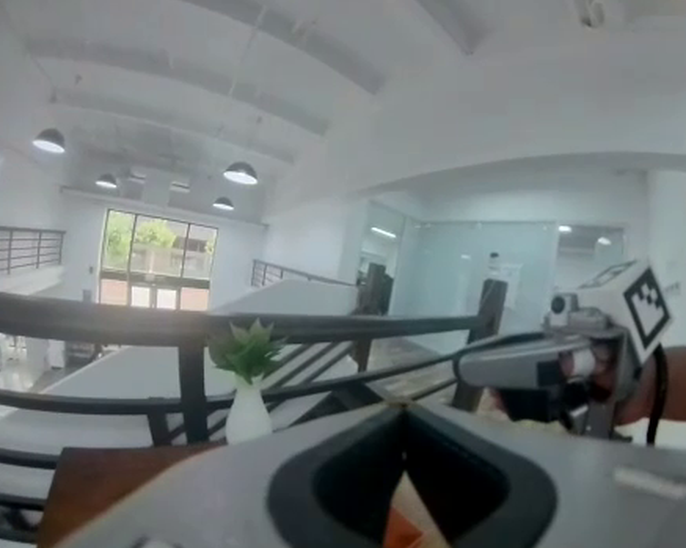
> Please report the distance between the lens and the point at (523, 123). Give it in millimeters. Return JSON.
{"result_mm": 1340}
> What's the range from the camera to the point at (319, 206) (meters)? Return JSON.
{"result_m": 4.522}
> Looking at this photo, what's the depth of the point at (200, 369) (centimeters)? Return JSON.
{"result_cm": 53.5}
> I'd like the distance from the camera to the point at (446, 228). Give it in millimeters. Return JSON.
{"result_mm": 4244}
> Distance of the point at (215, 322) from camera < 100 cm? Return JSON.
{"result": true}
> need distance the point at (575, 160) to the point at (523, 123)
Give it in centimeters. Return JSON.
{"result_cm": 51.1}
